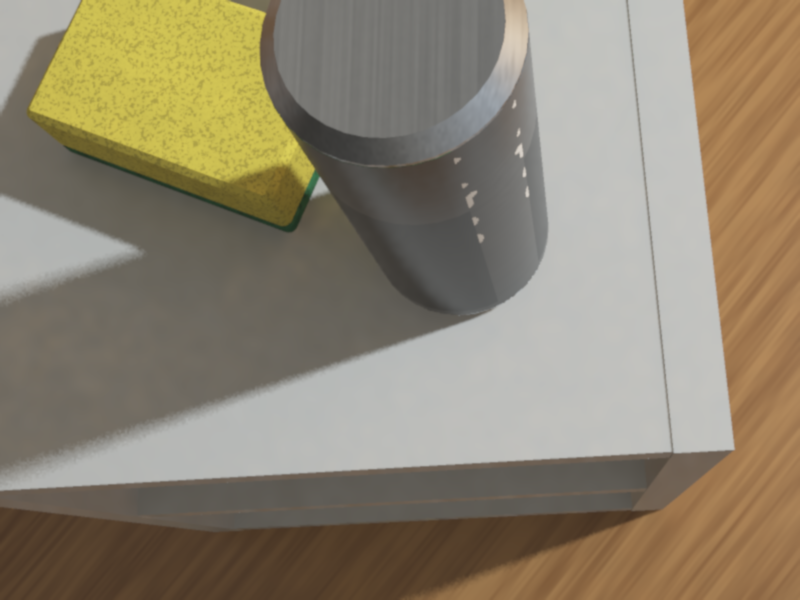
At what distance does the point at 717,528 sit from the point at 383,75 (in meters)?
0.447

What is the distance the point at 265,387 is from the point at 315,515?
0.932 feet

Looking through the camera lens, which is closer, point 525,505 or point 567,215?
point 567,215

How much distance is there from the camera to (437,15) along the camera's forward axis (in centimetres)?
21.1

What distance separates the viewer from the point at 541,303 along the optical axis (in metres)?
0.332

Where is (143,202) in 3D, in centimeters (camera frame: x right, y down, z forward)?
(-8.3, -3.2, 36.1)

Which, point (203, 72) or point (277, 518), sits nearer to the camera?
point (203, 72)

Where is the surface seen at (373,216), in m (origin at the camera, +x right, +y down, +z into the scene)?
(-0.006, -0.018, 0.245)

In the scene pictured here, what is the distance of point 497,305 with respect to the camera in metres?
0.329

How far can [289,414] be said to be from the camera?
33.6 cm

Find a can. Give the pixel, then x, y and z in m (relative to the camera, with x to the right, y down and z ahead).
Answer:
[420, 136], at (0.004, -0.030, 0.207)

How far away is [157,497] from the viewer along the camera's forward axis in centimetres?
48.1

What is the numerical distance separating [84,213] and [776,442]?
39.6 cm

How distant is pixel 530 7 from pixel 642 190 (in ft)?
0.233

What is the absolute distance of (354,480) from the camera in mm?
469

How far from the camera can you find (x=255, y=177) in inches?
12.68

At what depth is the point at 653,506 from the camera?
56.7cm

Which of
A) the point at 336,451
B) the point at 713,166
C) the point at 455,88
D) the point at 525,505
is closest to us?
the point at 455,88
